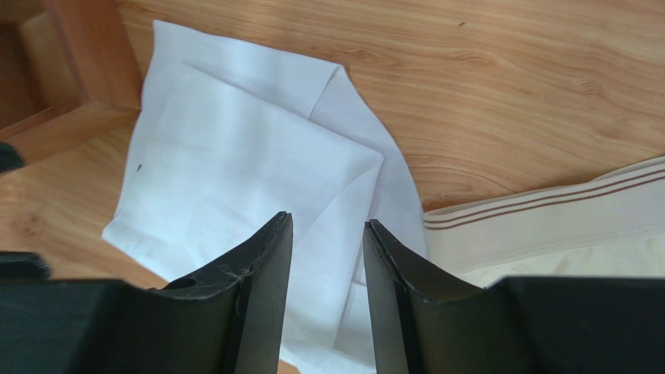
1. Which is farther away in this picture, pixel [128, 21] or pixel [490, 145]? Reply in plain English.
Between pixel [128, 21] and pixel [490, 145], the object deeper in the scene is pixel [128, 21].
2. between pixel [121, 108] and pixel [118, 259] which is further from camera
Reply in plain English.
Given pixel [121, 108] and pixel [118, 259], the farther one from the lens is pixel [118, 259].
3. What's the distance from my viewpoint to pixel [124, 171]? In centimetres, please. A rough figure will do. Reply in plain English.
From the viewpoint of this photo, pixel [124, 171] is 23 centimetres away.
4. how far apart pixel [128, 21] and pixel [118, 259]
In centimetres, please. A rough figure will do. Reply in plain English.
Pixel [128, 21] and pixel [118, 259] sit about 16 centimetres from each other.
